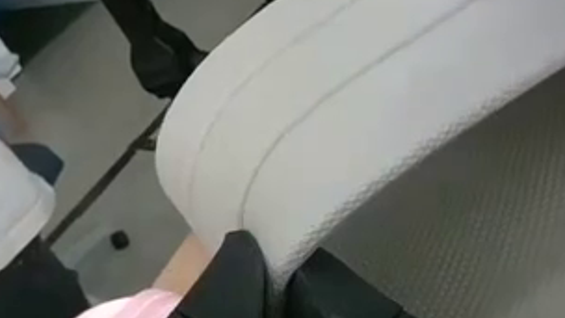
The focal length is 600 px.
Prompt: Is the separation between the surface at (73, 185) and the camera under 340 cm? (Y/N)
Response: Y.

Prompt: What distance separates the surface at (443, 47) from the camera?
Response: 10 cm.

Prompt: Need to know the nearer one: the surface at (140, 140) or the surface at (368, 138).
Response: The surface at (368, 138).

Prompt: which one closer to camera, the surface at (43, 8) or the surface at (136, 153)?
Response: The surface at (136, 153).

